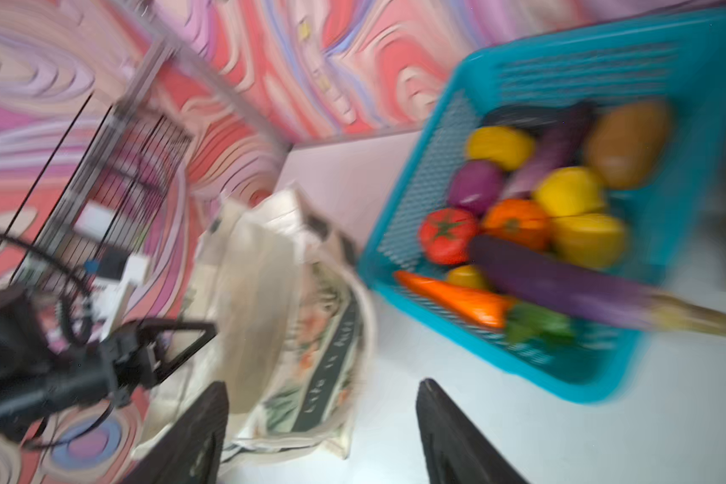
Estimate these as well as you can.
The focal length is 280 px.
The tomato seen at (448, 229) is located 33 cm from the end effector's fingertips.
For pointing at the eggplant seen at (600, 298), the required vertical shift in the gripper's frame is down.
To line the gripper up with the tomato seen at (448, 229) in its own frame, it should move 17 cm to the right and 8 cm down.
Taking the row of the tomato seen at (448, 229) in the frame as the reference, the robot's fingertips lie below it.
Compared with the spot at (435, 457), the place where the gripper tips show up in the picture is higher.
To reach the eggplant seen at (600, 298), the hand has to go right.
